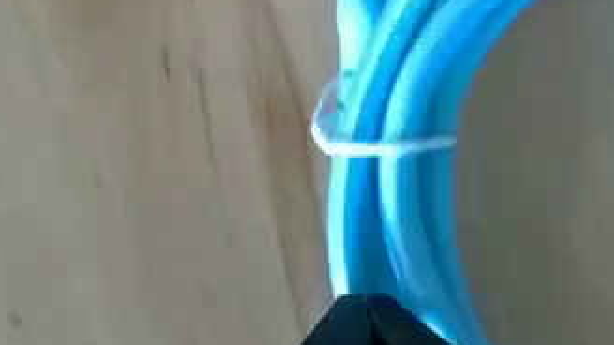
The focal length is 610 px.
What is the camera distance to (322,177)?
125 mm

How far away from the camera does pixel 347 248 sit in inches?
4.38

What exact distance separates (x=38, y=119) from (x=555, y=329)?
0.115 m

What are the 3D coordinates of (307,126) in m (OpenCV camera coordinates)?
(0.000, -0.009, 0.125)

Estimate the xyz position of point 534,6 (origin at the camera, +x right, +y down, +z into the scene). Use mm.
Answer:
(46, -33, 126)

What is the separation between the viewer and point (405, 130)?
0.109 metres

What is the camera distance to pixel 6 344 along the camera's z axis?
123 millimetres

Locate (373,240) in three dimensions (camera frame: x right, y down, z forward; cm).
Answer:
(1.2, 1.3, 11.2)

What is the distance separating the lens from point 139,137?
0.407ft

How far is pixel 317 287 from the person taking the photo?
12.4cm

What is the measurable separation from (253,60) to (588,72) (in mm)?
68

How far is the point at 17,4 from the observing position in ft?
0.407

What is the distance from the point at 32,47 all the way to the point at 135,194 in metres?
0.035

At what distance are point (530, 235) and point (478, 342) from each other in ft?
0.084

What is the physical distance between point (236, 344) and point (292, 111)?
4.9cm

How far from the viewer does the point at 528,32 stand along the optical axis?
126 mm

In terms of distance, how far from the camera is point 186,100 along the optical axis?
124mm

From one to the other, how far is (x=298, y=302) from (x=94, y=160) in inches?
1.99
